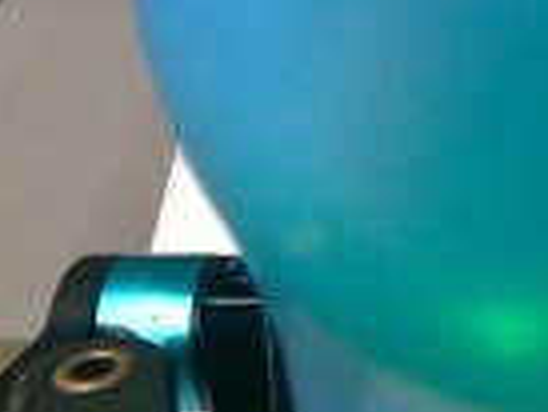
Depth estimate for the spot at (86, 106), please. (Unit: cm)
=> 110.8 centimeters
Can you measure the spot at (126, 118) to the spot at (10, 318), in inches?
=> 10.9 inches
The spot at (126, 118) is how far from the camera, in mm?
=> 1088 millimeters
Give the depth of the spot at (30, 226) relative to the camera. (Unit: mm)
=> 1002 millimeters
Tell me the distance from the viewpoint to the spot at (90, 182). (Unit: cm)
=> 103.3 centimeters
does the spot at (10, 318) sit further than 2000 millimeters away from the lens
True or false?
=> False
